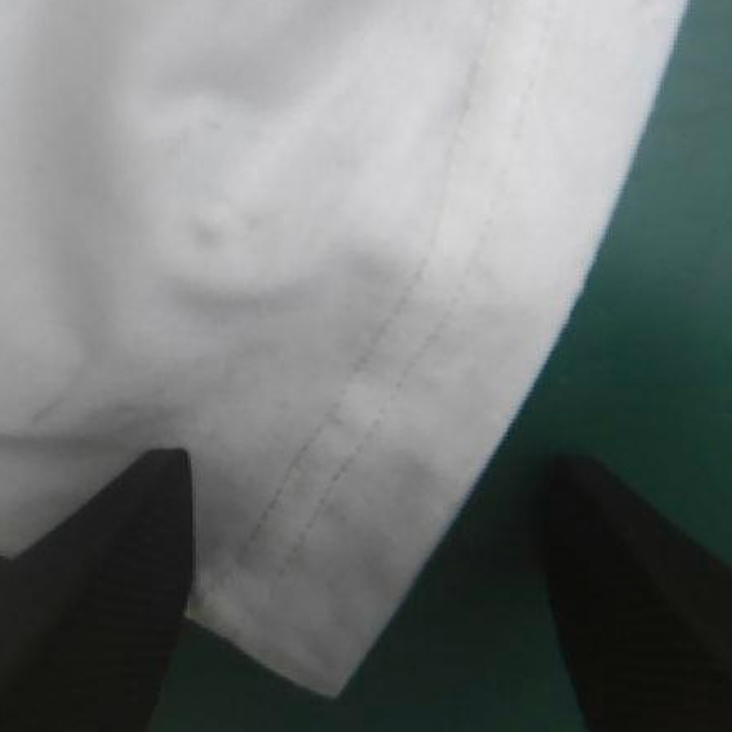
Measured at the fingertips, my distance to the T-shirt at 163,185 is 5.7 cm.
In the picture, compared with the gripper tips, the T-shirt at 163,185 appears higher.
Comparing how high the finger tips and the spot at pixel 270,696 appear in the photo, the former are higher.
